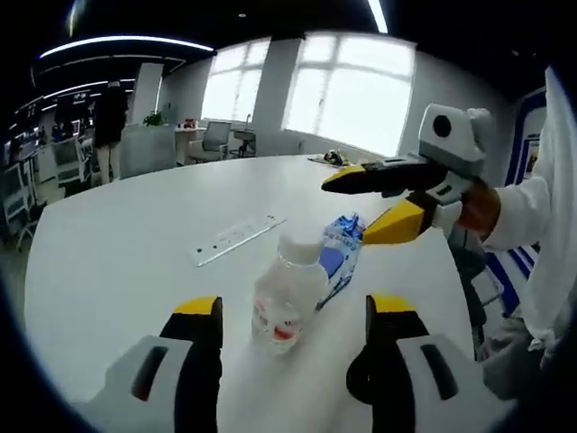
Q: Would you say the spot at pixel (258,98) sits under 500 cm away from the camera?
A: Yes.
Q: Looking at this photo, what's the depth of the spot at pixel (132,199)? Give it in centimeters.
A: ~43 cm.
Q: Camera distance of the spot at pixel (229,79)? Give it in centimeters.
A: ~302 cm.
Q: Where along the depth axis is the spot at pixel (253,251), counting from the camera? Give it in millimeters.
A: ~377 mm.
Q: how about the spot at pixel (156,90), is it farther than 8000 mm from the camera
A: No.
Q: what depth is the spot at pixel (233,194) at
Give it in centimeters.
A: ~61 cm.
